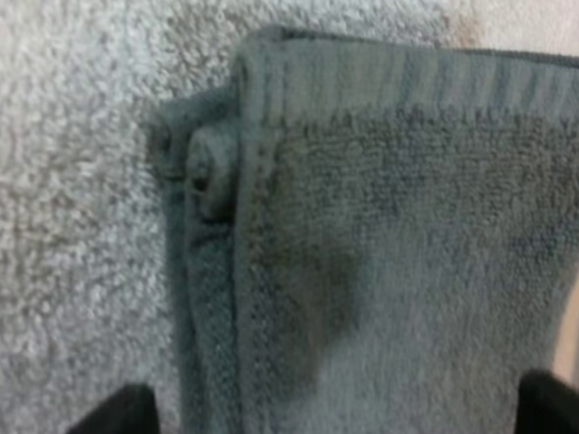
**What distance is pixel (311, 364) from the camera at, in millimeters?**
126 mm.

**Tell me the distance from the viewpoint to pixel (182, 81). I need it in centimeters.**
11.7 cm.

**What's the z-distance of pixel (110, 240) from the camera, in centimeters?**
11.2 cm.

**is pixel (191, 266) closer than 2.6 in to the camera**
Nope.

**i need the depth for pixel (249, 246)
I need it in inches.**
4.2 in.

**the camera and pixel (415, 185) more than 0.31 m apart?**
Nope.

